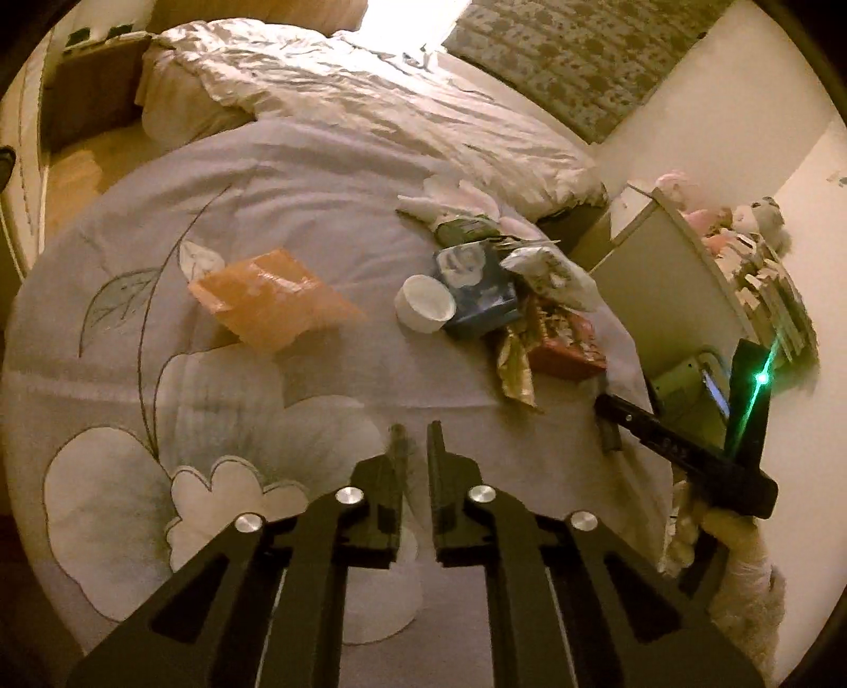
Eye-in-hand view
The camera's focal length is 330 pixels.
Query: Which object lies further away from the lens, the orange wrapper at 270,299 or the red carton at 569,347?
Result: the red carton
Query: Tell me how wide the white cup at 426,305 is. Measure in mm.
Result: approx. 35 millimeters
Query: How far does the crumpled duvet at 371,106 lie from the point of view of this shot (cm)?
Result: approx. 62.4 centimeters
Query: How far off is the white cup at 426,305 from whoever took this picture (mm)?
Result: approx. 196 millimeters
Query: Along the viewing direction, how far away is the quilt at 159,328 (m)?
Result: approx. 0.115 meters
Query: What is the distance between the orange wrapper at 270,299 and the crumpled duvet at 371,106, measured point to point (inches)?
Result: approx. 29.9 inches
